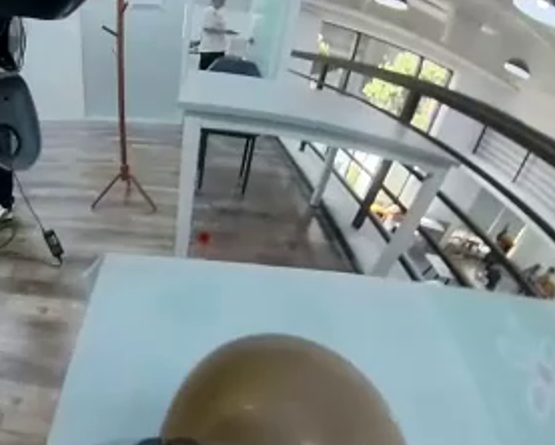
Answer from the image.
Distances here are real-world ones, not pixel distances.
distance from the spot at x=361, y=127 to the spot at x=217, y=295 is roughly one hundred centimetres
distance from the spot at x=353, y=121 to the spot at x=227, y=219 is roughly ninety-seven centimetres
distance from the spot at x=105, y=209 to the spot at x=147, y=375 is roughly one hundred seventy-four centimetres
The camera sees the spot at x=105, y=209 at a depth of one hundred sixty-four centimetres.
Looking at the spot at x=227, y=219 and the spot at x=353, y=121, the camera sits closer to the spot at x=353, y=121.
